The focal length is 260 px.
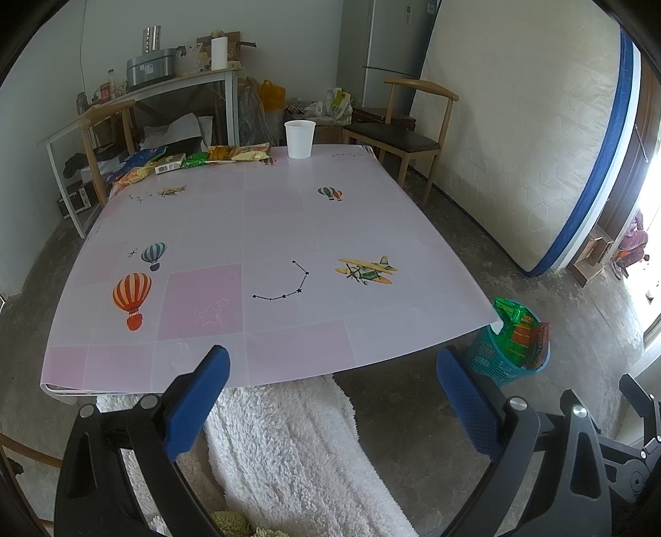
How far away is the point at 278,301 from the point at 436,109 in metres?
1.796

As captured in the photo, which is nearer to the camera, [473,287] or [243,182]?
[473,287]

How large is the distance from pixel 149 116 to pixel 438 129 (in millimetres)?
2220

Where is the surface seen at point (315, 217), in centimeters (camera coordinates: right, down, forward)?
(-2.2, -7.6, 37.4)

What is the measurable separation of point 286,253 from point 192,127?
5.325 ft

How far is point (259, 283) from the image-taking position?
274 millimetres

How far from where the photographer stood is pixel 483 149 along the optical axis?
115.1 centimetres

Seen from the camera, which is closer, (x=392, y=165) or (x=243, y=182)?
(x=243, y=182)

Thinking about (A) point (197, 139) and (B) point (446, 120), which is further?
(B) point (446, 120)

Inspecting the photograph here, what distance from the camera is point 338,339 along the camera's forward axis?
231 mm

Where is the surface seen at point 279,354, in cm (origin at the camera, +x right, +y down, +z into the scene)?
(-4.5, 7.6, 21.5)

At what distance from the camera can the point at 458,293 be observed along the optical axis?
0.932ft

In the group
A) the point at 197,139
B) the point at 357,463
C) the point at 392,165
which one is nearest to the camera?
the point at 357,463

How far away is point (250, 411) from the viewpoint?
19.2cm

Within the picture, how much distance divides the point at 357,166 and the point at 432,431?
707mm

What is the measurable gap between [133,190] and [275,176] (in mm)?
347

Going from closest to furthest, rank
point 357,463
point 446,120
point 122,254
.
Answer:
point 357,463, point 122,254, point 446,120

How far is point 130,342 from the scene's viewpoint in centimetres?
20.0

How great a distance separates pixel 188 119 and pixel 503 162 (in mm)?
1919

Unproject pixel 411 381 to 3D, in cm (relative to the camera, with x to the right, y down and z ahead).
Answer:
(23.4, 32.3, 66.1)

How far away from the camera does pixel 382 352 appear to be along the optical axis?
8.84 inches

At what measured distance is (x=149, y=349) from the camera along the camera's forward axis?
0.199 meters

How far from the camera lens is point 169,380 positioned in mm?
181
